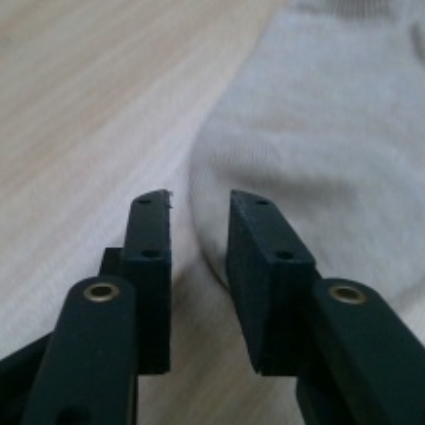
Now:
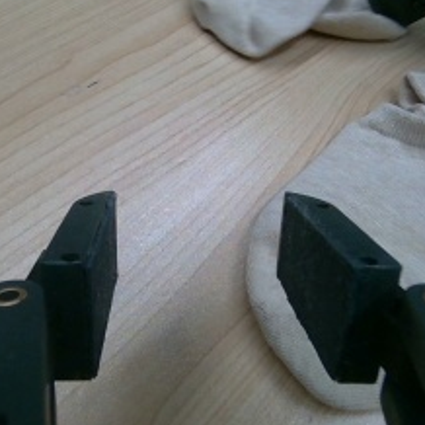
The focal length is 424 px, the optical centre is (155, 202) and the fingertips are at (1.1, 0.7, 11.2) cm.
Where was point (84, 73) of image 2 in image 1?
out of view
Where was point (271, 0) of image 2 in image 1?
out of view
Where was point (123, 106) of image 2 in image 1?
[38, 61]
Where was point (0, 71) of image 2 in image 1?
out of view
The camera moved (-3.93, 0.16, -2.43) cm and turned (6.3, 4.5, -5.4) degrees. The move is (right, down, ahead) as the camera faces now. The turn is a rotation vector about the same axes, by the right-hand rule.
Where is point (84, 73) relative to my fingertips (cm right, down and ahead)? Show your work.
Same point in image 1: out of view, so can't triangulate
Depth ~ 19.8 cm
Right of the camera = (x - centre x) * depth / focal length = (84 - 155) * 19.8 / 424 = -3.3 cm
Down from the camera = (y - centre y) * depth / focal length = (73 - 202) * 19.8 / 424 = -6.0 cm
From the fingertips = (right, down, depth) - fingertips = (-3.3, -6.0, 19.8) - (1.1, 0.7, 11.2) = (-4.4, -6.7, 8.6) cm
Is that point where the fingertips would close? no
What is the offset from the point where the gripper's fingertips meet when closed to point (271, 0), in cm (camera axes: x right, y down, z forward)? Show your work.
Same point in image 1: out of view, so can't triangulate
Depth ~ 21.0 cm
Right of the camera = (x - centre x) * depth / focal length = (271 - 155) * 21.0 / 424 = 5.7 cm
Down from the camera = (y - centre y) * depth / focal length = (0 - 202) * 21.0 / 424 = -10.0 cm
From the fingertips = (right, down, depth) - fingertips = (5.7, -10.0, 21.0) - (1.1, 0.7, 11.2) = (4.6, -10.7, 9.8) cm
Is that point where the fingertips would close? no
